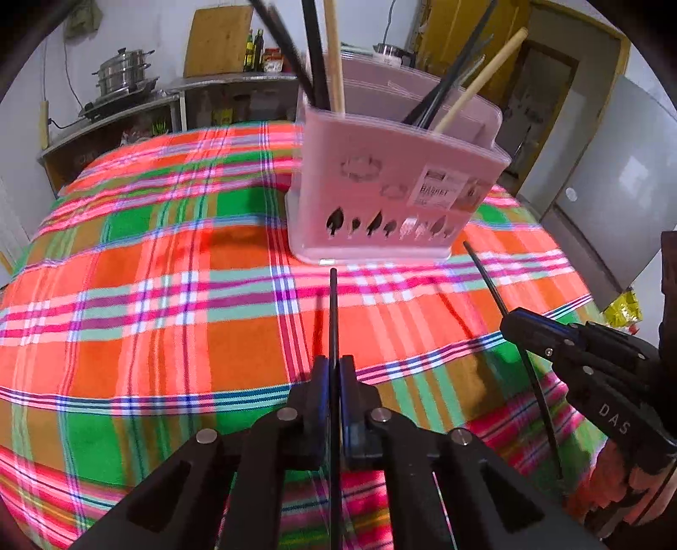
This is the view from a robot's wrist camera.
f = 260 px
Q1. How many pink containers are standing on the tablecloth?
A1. There is one pink container standing on the tablecloth.

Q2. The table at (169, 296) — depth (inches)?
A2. 5.8 inches

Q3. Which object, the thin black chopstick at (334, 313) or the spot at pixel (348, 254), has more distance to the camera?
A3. The spot at pixel (348, 254)

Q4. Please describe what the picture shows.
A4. The picture shows a black gripper holding a thin dark stick over a table covered with a colourful cloth, with a pink container of sticks on it, another gripper at the right, and a kitchen area in the background.

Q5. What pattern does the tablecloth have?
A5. A multicoloured plaid pattern.

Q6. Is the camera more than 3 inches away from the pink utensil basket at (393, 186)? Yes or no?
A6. Yes

